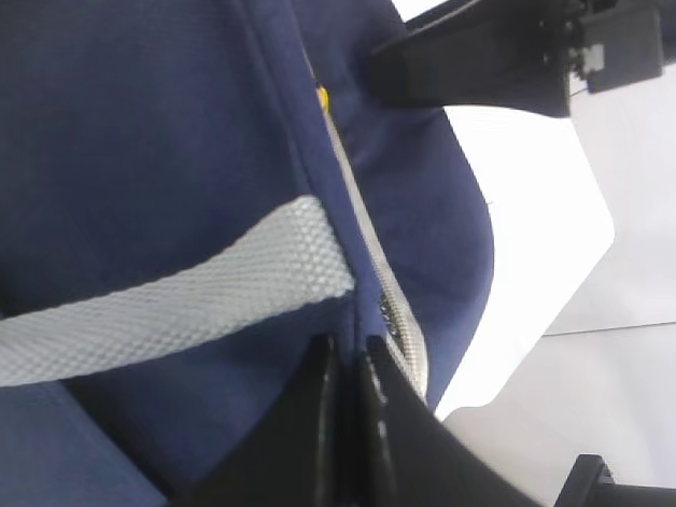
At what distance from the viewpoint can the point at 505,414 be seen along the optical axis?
106.1 centimetres

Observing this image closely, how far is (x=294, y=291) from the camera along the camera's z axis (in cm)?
11.0

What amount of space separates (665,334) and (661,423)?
5.65 inches

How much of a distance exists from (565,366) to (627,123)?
0.39m

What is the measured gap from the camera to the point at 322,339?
0.11m

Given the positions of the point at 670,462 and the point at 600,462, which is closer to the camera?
the point at 600,462

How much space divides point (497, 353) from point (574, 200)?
0.28 meters

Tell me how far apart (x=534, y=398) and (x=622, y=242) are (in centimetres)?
32.8

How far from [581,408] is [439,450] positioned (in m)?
0.91

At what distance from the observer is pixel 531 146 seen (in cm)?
61.6

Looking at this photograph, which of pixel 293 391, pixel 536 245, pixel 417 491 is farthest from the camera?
pixel 536 245

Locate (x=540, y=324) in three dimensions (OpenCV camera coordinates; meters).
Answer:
(0.207, 0.072, 0.547)

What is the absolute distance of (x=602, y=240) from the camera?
694 millimetres

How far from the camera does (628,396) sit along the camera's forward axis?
811 mm

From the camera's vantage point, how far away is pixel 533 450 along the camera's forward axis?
1023 mm

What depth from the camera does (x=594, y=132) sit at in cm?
73.8

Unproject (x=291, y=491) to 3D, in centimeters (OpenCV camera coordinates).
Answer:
(-0.6, 2.8, 6.5)

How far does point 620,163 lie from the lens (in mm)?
723

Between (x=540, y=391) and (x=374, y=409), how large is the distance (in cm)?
92.2

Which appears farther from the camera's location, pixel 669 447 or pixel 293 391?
pixel 669 447

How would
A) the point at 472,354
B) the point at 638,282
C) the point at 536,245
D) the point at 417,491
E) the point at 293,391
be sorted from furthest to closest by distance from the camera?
the point at 638,282 > the point at 536,245 > the point at 472,354 > the point at 293,391 > the point at 417,491

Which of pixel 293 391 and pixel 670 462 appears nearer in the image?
pixel 293 391

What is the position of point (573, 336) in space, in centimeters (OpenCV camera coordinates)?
(36.7, 12.9, 83.9)
